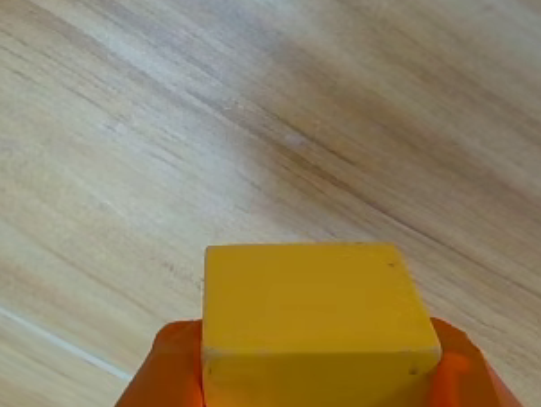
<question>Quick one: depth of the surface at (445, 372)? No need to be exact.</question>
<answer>5 inches</answer>
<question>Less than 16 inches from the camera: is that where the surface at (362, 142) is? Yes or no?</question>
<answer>yes</answer>
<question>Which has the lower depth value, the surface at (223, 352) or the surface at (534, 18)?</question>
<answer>the surface at (223, 352)</answer>
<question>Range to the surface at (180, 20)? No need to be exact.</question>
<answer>8 inches</answer>
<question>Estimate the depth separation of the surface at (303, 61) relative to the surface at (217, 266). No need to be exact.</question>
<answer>2 inches</answer>
